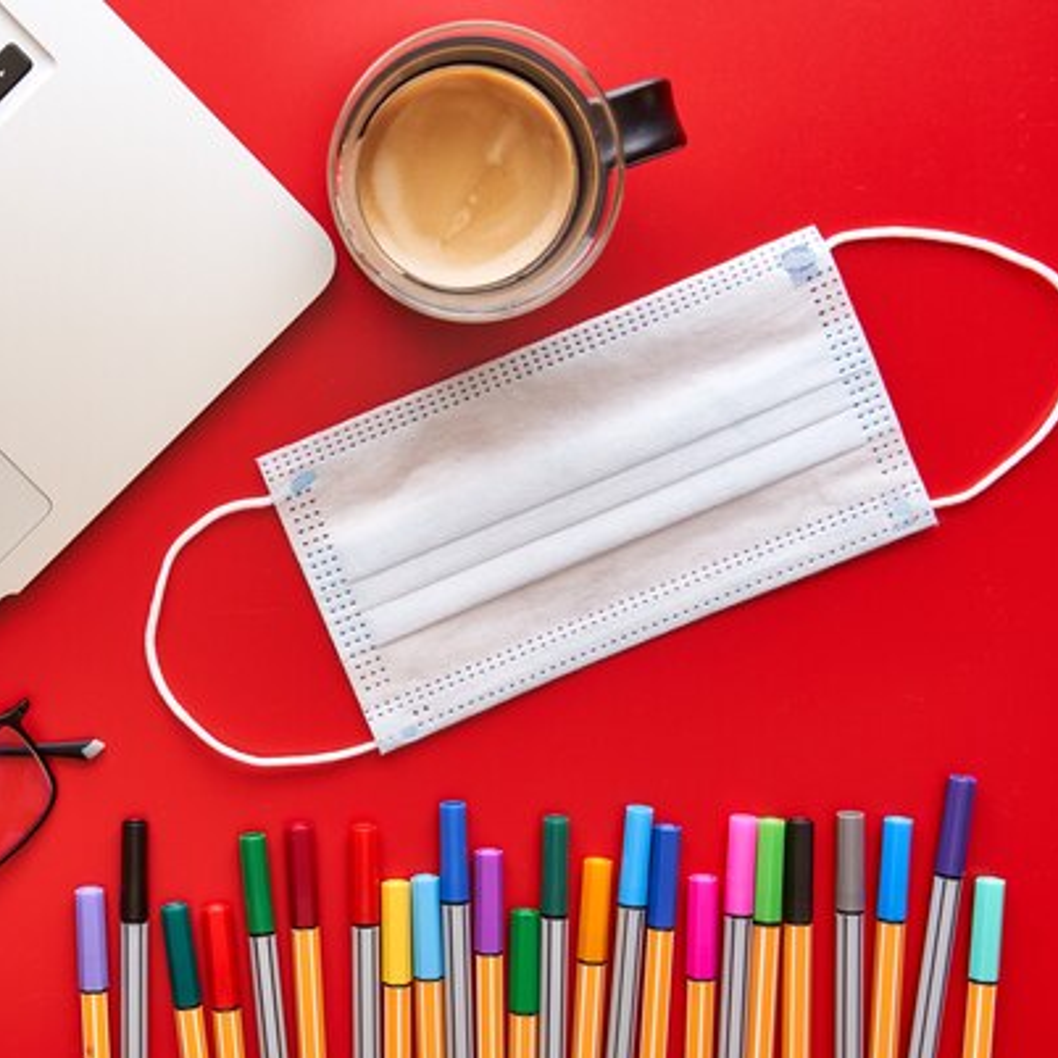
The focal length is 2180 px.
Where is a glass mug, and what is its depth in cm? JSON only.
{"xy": [485, 167], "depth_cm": 61.9}
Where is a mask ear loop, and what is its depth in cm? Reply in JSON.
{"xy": [1027, 267], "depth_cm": 65.5}
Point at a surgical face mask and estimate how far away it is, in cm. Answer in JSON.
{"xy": [596, 490], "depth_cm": 64.8}
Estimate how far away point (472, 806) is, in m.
0.667
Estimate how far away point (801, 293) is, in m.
0.648
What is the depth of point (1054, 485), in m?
0.661
